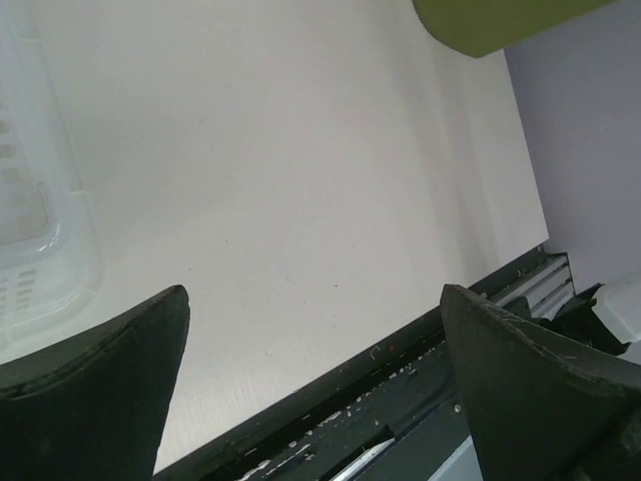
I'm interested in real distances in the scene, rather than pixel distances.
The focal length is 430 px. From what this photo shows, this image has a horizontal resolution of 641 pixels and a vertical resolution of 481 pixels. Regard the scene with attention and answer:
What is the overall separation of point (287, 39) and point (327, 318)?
264 millimetres

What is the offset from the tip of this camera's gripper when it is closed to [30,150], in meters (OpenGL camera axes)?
(-0.113, 0.054, -0.019)

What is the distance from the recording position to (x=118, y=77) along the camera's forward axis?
298mm

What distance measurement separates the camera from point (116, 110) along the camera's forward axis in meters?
0.29

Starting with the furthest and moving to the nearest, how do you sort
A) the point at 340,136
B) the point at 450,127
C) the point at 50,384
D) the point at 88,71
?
the point at 450,127 > the point at 340,136 > the point at 88,71 > the point at 50,384

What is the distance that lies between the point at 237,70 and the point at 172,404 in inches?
10.55

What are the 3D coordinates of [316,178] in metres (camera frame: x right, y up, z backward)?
(-0.003, 0.058, -0.408)

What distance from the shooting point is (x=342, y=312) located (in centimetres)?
40.6

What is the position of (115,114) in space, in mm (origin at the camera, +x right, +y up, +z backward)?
(-140, 86, -294)

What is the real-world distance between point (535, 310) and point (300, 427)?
479 millimetres

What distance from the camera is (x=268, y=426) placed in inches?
13.41

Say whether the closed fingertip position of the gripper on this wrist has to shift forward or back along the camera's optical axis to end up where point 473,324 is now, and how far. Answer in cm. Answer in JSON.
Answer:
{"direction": "back", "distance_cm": 3.1}

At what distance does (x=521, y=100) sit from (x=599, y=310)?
468mm

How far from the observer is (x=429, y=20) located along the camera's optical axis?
0.57 meters

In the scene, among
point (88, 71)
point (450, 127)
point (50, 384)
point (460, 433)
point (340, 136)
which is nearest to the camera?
point (50, 384)

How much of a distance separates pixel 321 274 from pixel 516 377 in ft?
1.00

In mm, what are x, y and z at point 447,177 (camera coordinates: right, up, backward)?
(164, 81, -558)

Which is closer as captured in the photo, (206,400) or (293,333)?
(206,400)

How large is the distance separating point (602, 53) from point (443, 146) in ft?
1.17

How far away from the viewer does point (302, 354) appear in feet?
1.21

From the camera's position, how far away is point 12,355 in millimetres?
238

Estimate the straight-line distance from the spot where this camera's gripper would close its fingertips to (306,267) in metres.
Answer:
0.24

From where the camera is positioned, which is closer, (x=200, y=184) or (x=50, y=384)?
(x=50, y=384)

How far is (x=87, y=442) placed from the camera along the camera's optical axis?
0.08 m

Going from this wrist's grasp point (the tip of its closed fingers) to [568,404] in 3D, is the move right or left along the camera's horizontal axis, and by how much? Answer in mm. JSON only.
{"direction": "right", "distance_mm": 45}

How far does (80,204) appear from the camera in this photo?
0.891ft

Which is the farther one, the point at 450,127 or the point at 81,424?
the point at 450,127
